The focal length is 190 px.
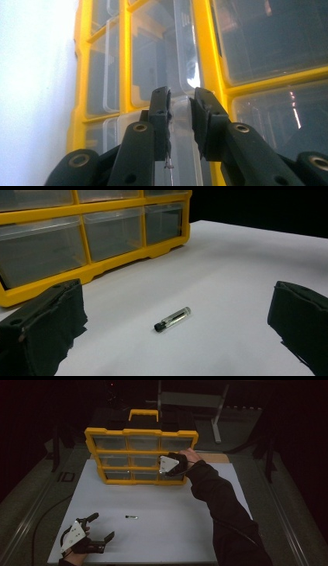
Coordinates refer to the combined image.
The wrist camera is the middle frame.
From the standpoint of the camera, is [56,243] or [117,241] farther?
[117,241]

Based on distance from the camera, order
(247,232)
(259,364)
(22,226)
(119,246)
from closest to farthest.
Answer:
(259,364) → (22,226) → (119,246) → (247,232)

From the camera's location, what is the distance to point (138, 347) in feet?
0.62

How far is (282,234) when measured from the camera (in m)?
0.56

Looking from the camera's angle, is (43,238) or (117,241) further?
(117,241)

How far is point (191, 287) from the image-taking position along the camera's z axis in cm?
29.5

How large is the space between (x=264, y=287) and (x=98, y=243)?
27.7cm

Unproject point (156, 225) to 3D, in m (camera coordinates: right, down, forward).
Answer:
(-0.016, -0.121, 0.389)

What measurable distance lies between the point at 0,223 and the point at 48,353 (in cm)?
22.2

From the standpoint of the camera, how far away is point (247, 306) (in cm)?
25.2

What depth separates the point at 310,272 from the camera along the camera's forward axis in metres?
0.34

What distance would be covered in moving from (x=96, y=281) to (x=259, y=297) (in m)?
0.25

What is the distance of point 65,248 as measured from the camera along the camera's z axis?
0.27 meters

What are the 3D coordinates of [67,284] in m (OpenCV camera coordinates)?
(-0.045, 0.001, 0.086)

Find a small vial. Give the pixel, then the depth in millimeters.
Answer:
[172,319], 221 millimeters

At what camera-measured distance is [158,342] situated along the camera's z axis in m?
0.20

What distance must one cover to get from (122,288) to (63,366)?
0.14 m

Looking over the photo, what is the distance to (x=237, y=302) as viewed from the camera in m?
0.26

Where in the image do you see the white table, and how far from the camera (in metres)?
(235, 263), 0.378 metres
